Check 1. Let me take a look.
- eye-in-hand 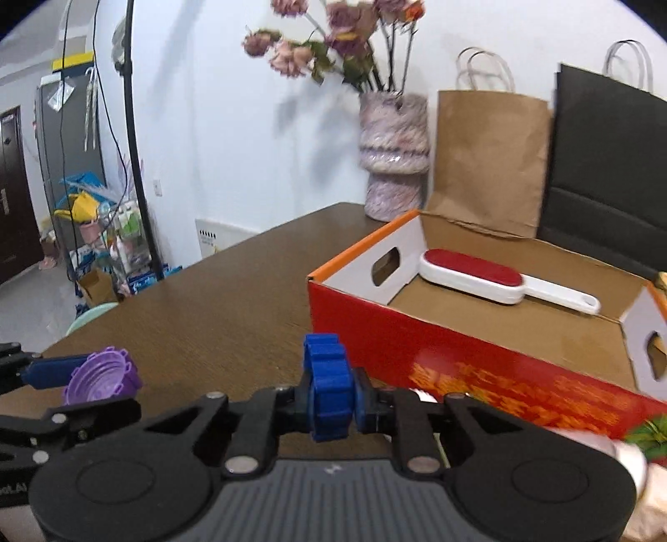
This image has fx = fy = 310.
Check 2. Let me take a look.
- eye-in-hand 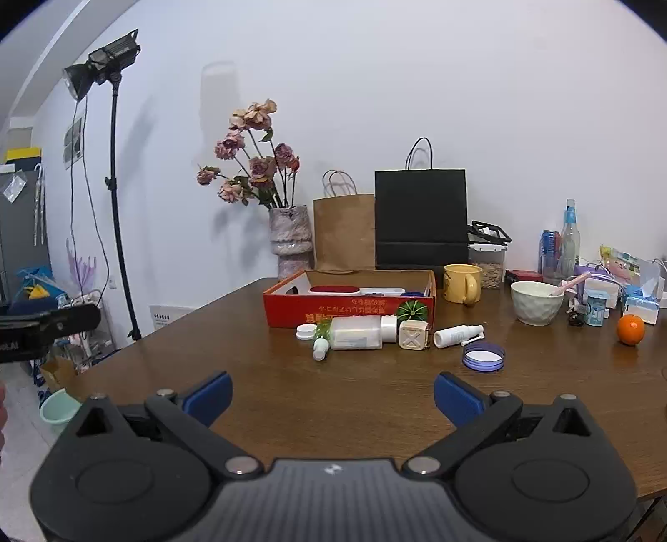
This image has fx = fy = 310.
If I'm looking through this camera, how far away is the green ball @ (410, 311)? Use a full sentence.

Relative to the camera, the green ball @ (410, 311) sits at a depth of 52.4 cm.

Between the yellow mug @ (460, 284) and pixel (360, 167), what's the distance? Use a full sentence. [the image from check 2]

distance from the yellow mug @ (460, 284) to pixel (360, 167) is roughly 48.1 cm

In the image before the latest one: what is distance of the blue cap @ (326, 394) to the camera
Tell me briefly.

The depth at the blue cap @ (326, 394) is 10.8 cm.

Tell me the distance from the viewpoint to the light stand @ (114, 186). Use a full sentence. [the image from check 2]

By my estimate, the light stand @ (114, 186) is 83.5 cm from the camera.

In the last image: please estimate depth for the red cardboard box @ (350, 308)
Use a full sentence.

The photo places the red cardboard box @ (350, 308) at a depth of 55.4 cm.

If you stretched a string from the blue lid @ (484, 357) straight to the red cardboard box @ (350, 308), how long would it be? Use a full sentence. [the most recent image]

The distance of the blue lid @ (484, 357) from the red cardboard box @ (350, 308) is about 24.8 cm.

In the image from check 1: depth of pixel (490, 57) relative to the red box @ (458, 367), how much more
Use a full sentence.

The extra depth of pixel (490, 57) over the red box @ (458, 367) is 19.0 cm.

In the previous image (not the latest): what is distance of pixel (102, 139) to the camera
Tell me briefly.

Along the camera's viewing axis, pixel (102, 139) is 165.2 cm out.

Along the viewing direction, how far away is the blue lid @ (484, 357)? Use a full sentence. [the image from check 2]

In camera coordinates, the blue lid @ (484, 357) has a depth of 40.8 cm.

